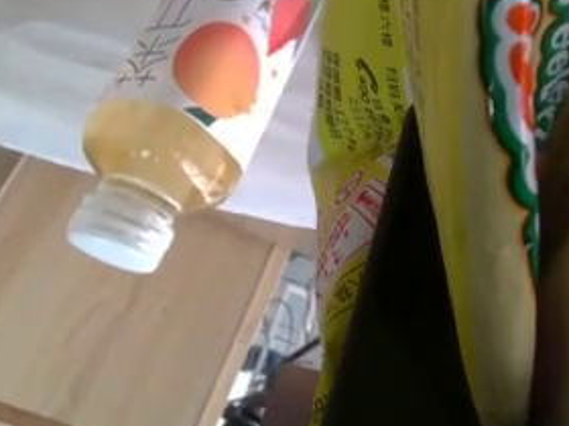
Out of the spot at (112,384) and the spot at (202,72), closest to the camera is the spot at (202,72).
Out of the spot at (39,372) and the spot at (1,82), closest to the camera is the spot at (1,82).
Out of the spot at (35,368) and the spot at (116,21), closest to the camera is the spot at (116,21).
